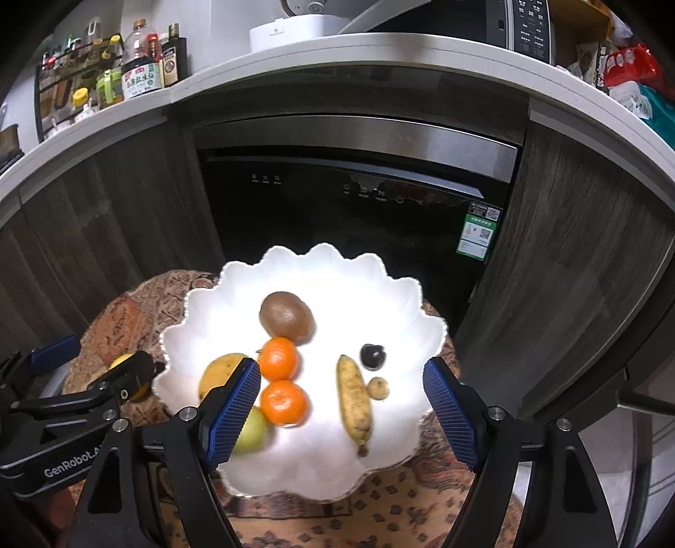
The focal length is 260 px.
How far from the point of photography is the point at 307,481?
157 millimetres

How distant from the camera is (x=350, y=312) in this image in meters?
0.32

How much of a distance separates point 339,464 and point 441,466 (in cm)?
9.9

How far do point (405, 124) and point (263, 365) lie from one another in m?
0.32

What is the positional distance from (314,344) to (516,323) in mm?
349

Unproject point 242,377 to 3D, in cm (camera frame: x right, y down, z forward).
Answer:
(-4.0, 3.5, 9.5)

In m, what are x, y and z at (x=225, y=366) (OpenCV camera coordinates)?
(-0.116, 0.077, 0.234)

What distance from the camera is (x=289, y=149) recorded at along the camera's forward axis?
37.2 centimetres

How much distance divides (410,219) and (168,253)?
0.55 metres

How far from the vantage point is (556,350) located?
0.36 metres

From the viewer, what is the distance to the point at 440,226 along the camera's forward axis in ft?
1.13

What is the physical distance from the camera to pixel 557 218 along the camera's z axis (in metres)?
0.24

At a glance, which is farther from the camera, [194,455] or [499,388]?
[499,388]

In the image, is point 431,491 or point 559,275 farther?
point 559,275

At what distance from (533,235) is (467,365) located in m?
0.33

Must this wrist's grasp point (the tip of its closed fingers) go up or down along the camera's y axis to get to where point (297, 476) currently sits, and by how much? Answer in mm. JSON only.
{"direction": "down", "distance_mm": 113}

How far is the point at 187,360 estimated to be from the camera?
0.24 meters

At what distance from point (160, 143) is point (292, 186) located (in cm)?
33.6

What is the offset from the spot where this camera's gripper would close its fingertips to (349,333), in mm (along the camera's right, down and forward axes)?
(9, 15, 172)

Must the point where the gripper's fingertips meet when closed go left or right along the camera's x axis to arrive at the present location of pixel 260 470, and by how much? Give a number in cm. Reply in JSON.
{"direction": "left", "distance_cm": 6.8}

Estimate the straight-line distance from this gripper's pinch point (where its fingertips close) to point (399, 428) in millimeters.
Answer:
111

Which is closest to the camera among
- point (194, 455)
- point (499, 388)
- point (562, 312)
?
point (194, 455)

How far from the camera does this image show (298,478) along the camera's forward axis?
6.43 inches

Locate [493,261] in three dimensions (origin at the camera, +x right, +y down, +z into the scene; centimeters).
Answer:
(22.6, -4.2, 33.6)

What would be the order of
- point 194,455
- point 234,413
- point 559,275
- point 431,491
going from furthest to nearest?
point 559,275
point 431,491
point 234,413
point 194,455

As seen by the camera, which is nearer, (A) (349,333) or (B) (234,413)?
(B) (234,413)

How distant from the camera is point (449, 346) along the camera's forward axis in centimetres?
29.4
